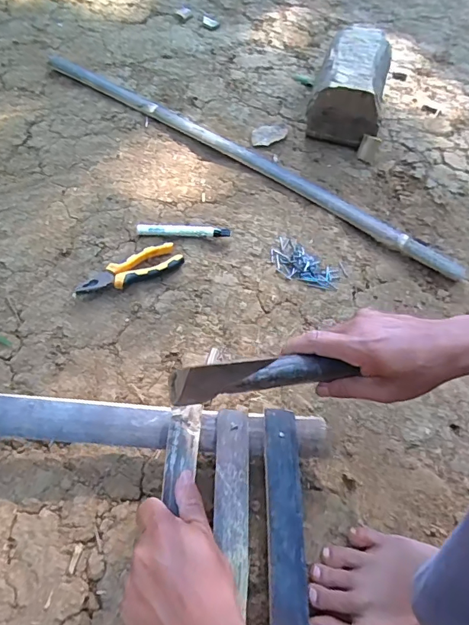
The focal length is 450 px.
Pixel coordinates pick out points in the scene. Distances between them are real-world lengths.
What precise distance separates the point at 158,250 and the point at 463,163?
25.00 inches

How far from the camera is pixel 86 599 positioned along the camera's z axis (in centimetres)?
44.2

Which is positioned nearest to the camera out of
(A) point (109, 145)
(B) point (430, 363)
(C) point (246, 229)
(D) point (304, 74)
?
(B) point (430, 363)

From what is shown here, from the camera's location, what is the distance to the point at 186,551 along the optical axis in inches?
14.95

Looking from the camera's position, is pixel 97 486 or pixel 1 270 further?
pixel 1 270

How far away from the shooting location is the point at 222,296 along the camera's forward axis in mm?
636

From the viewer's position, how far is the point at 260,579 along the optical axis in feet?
1.515

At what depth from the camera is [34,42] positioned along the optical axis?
96.1 centimetres

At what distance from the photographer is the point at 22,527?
0.460m

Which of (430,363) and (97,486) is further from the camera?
(97,486)

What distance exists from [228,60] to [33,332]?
2.702ft

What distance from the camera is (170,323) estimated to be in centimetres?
60.3

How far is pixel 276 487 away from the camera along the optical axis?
0.468 m

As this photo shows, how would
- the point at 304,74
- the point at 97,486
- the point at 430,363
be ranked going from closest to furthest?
the point at 430,363, the point at 97,486, the point at 304,74

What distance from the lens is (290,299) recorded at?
25.95 inches

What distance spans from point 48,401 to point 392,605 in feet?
1.239

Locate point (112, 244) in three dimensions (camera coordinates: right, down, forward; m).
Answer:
(-0.187, -0.105, 0.660)

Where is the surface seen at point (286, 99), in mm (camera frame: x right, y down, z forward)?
(112, -468, 947)

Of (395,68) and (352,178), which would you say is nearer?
(352,178)

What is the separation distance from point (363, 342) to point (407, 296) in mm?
336

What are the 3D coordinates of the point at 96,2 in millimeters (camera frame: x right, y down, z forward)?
(-383, -863, 1128)

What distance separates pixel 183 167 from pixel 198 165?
2.9 cm

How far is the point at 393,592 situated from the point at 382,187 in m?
0.616
